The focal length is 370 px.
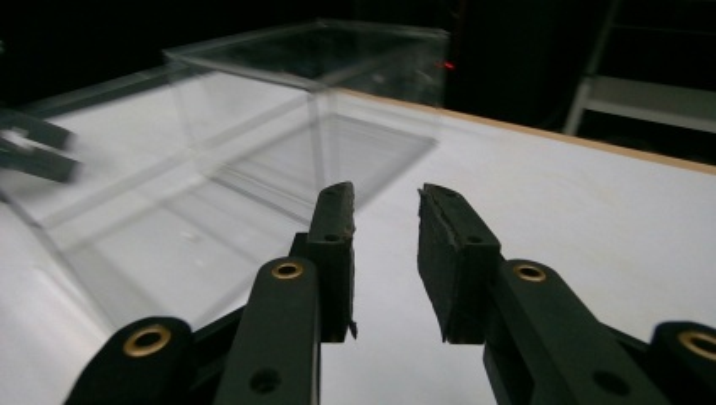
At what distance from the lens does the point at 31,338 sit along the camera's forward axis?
21.0 centimetres

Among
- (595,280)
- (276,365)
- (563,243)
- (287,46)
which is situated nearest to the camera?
(276,365)

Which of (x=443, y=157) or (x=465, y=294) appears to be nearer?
(x=465, y=294)

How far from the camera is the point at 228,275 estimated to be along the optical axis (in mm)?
246

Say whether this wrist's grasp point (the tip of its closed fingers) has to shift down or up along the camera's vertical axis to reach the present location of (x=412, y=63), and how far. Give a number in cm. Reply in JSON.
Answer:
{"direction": "up", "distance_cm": 11.9}

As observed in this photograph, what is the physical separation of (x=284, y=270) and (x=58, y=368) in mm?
204

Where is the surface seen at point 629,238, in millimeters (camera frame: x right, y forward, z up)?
(199, 267, -27)

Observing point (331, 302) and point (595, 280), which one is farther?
point (595, 280)

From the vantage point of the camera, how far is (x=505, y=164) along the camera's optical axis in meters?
0.359

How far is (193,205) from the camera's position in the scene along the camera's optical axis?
12.42 inches

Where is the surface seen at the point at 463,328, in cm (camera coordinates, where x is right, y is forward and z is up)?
(2.3, 8.0, -2.7)

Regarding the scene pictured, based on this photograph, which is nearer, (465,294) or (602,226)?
(465,294)

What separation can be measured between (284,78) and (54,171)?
0.270 metres

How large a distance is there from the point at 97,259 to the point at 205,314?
0.109 m

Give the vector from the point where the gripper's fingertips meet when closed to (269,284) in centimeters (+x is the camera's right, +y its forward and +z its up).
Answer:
(-2.5, -4.6, -0.8)

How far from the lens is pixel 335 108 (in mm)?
235

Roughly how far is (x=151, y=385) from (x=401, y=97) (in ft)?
0.928

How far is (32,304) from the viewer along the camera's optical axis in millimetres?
230

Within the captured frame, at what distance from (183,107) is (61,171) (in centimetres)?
14.6

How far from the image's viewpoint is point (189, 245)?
0.273m

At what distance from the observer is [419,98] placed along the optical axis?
331 millimetres

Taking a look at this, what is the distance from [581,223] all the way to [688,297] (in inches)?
3.10

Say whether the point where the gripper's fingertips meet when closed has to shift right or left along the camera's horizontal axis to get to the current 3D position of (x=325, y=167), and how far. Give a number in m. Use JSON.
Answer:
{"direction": "left", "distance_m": 0.031}

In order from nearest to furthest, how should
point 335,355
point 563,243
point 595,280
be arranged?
point 335,355 < point 595,280 < point 563,243

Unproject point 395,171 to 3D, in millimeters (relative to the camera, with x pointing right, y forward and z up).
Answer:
(36, 347, 29)

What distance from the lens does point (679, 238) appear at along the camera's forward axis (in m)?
0.265

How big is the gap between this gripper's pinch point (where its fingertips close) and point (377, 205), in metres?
0.197
